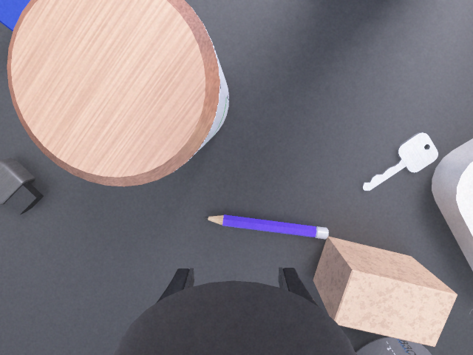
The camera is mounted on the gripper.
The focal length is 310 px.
is the can at pixel 116,86 left of the jaws
Yes.
Give me the range from the camera to the pencil.
22.3 centimetres.
what's the in-plane offset to the box at pixel 382,292 from the tool tip's line
8.6 centimetres right, 1.8 centimetres down.
whats the distance gripper tips -> the spot at 448,100
18.3 centimetres.
How far forward until the jaws are level with the plug?
4.9 centimetres.
Quick one: gripper-relative move to the key, all three components?
12.0 centimetres right, 5.2 centimetres up, 6.3 centimetres forward.
